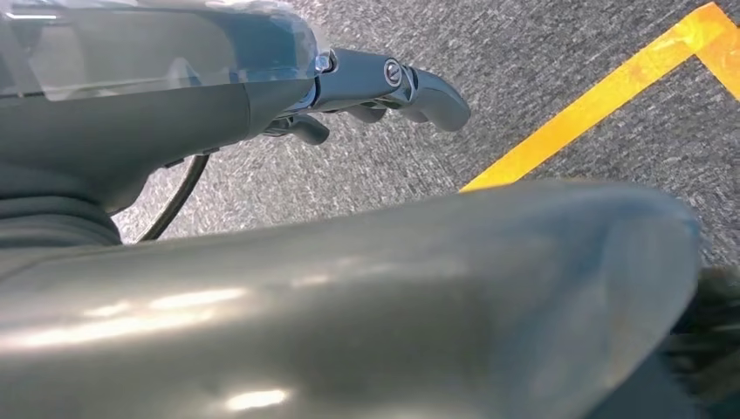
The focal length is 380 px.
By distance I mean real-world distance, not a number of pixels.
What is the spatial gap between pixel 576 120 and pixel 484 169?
2.13 inches

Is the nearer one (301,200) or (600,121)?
(600,121)

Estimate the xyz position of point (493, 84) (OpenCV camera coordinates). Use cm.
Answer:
(7.1, -7.4, 21.7)

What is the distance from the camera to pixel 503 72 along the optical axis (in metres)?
0.21

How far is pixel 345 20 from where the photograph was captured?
0.862 feet

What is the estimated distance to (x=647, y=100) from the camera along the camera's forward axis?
180 mm

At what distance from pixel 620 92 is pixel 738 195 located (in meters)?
0.07

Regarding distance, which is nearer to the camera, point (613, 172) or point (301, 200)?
point (613, 172)

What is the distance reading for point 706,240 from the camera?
0.570ft

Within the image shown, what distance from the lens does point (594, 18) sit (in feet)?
0.61

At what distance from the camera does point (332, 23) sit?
0.27 m

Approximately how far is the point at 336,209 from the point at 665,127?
0.659 feet

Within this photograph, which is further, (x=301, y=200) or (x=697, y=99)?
(x=301, y=200)

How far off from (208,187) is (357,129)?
171mm

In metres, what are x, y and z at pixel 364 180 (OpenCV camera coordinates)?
(-0.004, -0.023, 0.270)

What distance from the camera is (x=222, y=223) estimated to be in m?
0.35

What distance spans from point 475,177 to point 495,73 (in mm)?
60

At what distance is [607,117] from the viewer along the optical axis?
19.0cm

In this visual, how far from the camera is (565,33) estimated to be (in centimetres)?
19.5

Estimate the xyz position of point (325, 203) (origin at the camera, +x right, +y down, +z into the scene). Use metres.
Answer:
(-0.034, -0.007, 0.289)

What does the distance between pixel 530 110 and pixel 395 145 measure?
85 mm
